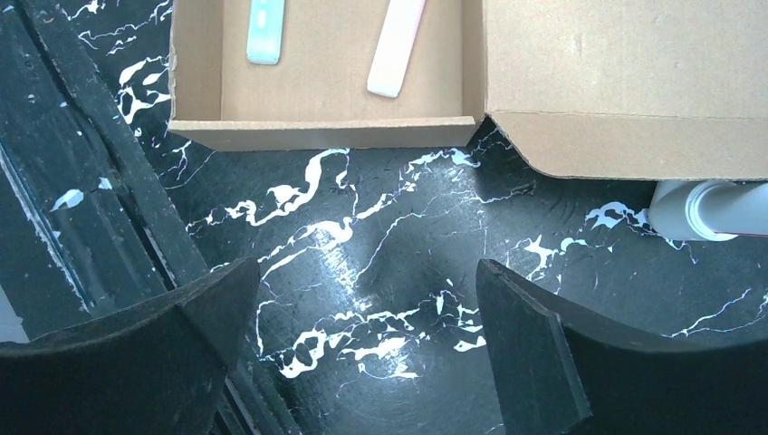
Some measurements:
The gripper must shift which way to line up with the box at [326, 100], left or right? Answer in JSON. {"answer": "left"}
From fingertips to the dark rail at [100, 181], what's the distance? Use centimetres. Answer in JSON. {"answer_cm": 27.4}
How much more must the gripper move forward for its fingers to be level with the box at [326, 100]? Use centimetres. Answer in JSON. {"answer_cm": 16.7}
